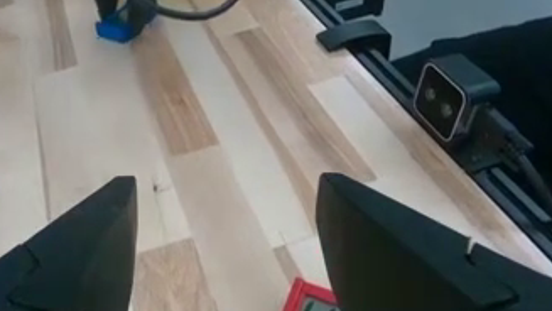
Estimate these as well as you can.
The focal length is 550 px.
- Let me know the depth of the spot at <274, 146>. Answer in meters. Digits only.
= 0.41
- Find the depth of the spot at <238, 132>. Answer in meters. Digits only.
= 0.42
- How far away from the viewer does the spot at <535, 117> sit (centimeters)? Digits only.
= 71
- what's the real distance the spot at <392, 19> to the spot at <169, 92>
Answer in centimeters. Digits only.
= 182
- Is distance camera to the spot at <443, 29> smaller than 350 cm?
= yes
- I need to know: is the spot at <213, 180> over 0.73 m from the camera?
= no
